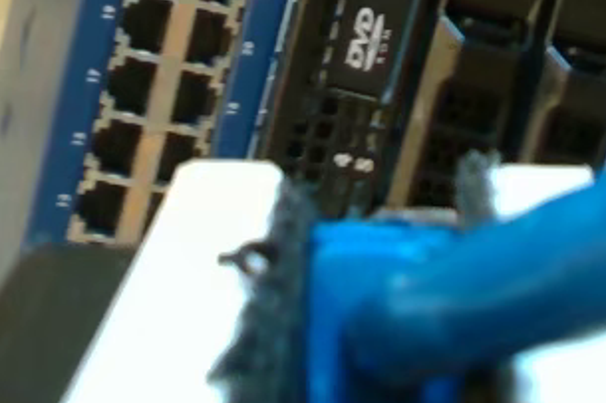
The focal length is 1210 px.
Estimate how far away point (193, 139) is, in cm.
27.2
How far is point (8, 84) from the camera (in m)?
0.372
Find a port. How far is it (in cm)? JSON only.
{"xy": [130, 82], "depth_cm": 26.5}
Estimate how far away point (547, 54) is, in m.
0.281
